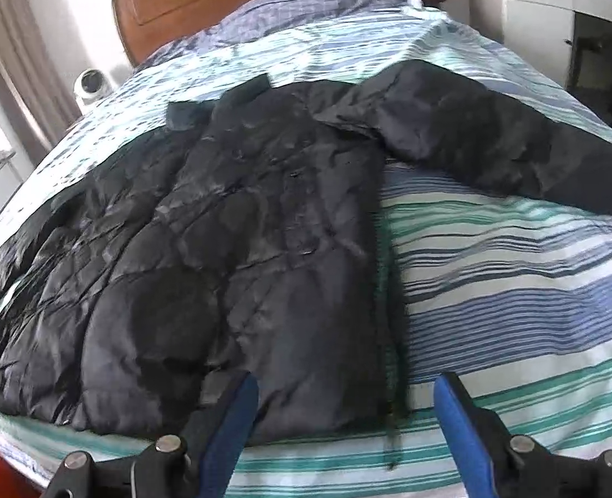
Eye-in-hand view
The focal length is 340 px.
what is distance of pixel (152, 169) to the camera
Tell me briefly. It's roughly 464 millimetres from the lens.
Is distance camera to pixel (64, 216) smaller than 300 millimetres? no
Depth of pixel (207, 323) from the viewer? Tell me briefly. Around 223 millimetres.
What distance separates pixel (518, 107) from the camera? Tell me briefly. Estimated at 334 millimetres.
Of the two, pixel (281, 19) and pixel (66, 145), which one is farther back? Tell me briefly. Pixel (281, 19) is the farther one.
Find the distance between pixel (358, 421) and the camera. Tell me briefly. It's about 142 millimetres away.
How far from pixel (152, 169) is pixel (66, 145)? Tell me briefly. About 827 millimetres, straight-line.
